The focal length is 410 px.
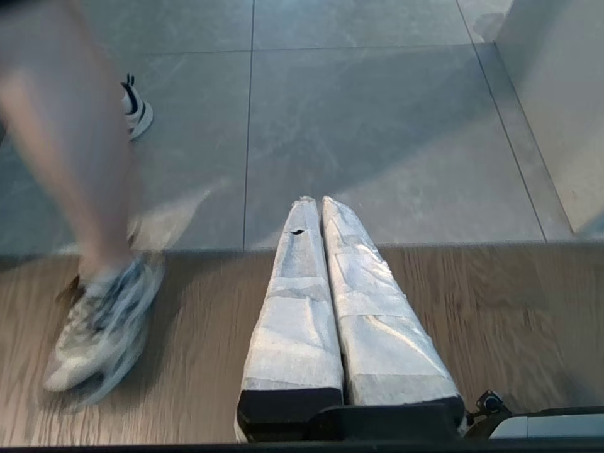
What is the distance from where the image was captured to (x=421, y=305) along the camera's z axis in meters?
0.768

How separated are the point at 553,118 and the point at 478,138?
150 mm

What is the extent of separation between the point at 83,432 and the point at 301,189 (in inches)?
23.39

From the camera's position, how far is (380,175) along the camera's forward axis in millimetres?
914

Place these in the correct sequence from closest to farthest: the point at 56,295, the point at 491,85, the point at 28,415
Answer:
the point at 28,415 < the point at 56,295 < the point at 491,85

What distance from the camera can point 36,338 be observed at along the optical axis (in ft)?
2.351

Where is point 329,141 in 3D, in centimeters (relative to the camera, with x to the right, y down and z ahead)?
(6.4, -19.7, 95.9)

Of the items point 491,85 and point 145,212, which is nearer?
point 145,212

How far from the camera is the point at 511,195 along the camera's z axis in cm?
89.5

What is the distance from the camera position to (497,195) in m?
0.894

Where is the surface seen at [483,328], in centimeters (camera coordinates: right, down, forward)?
(32.6, 18.3, 75.0)

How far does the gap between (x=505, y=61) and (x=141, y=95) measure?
3.110ft

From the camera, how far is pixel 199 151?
0.938m

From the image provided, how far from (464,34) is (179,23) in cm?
81.3

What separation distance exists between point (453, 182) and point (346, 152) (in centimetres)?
24.1

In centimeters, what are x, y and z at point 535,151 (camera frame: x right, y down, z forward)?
(52.9, -16.9, 95.8)

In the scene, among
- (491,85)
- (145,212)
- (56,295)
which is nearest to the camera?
(56,295)

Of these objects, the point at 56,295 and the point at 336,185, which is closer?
the point at 56,295

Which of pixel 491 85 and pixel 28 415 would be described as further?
pixel 491 85

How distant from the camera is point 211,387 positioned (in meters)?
0.685

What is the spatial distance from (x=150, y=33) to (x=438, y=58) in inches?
31.75

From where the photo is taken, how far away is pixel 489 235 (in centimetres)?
84.5

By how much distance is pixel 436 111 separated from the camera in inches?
40.02
